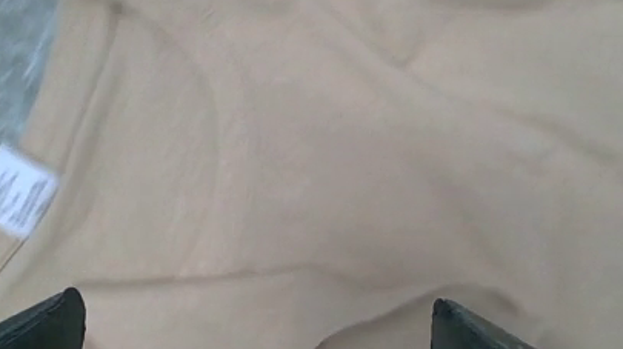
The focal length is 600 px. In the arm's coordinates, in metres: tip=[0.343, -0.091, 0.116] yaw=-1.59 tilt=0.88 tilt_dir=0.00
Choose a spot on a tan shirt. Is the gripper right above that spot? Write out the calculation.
Tan shirt: pixel (345, 96)
Where the gripper would land: (274, 281)
Error right in the picture ≈ 0.029 m
Error up in the picture ≈ 0.078 m
Picture right, in the arm's axes = (cos(yaw), sin(yaw)) = (cos(-1.59), sin(-1.59)) = (-0.019, -1.000)
Picture up, in the arm's axes = (-sin(yaw), cos(yaw)) = (1.000, -0.019)
Move = error right × picture right + error up × picture up = 0.029 × (-0.019, -1.000) + 0.078 × (1.000, -0.019) = (0.077, -0.030) m
New position = tip + move = (0.343, -0.091) + (0.077, -0.030) = (0.420, -0.121) m
Distance to move = √(0.077² + (-0.030)²) = 0.083 m
Lined up (within 0.02 m)? 0.083 ≥ 0.02, so no
